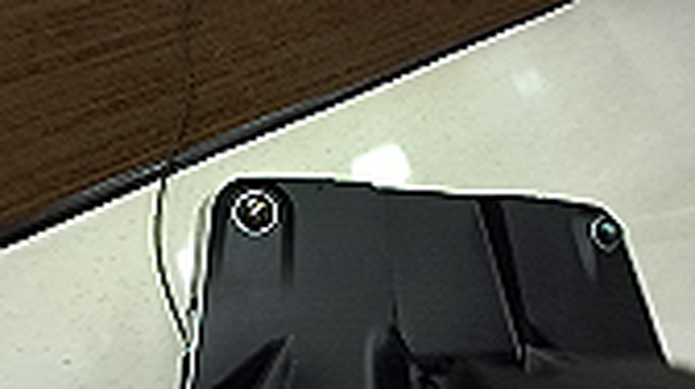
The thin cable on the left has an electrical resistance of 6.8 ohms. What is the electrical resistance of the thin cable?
The thin cable's electrical resistance is 6.8 ohms.
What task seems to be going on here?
No clear task visible
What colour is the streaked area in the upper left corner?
It is brown.
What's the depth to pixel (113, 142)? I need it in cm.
70.0 centimeters
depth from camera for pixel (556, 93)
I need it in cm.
110.7 centimeters
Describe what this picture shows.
A dark, hard-looking object with round fittings at two corners is seen over a pale, shiny surface, with a thin cable beside it and a brown streaked area at the upper left.
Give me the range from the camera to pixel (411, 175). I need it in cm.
87.2 centimeters
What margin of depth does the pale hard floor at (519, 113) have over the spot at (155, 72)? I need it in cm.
27.4 centimeters
